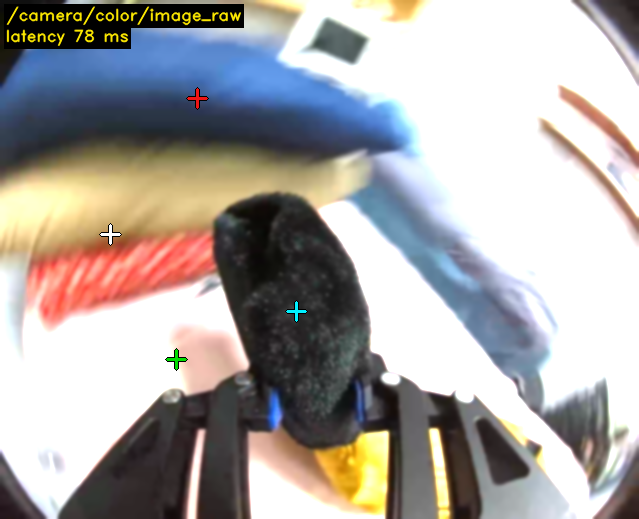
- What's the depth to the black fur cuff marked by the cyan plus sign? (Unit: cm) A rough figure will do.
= 8
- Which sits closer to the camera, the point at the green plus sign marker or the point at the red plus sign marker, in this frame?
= point at the red plus sign marker
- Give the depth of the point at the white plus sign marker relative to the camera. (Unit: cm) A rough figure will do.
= 19
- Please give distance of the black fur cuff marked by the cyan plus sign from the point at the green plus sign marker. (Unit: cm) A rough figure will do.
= 26
